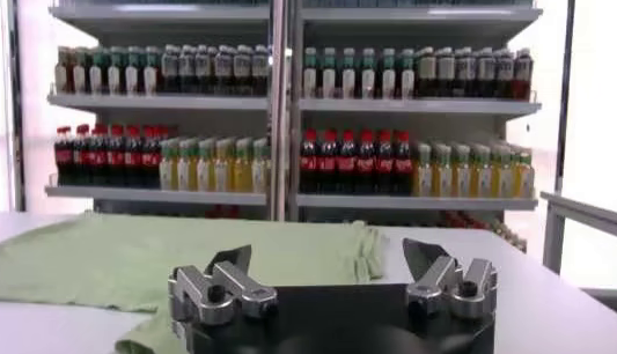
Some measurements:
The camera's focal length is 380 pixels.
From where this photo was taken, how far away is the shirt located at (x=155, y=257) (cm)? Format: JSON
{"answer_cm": 53.3}
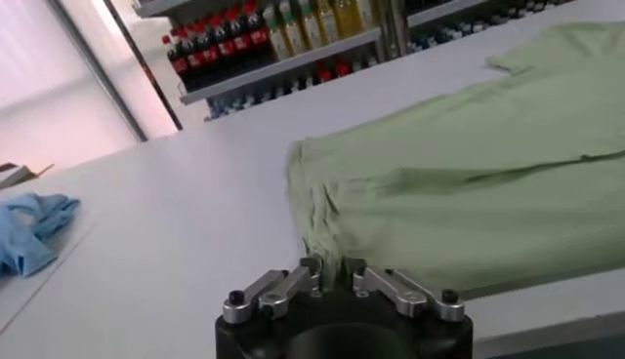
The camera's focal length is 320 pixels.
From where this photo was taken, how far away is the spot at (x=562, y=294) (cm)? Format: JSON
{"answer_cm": 21.2}
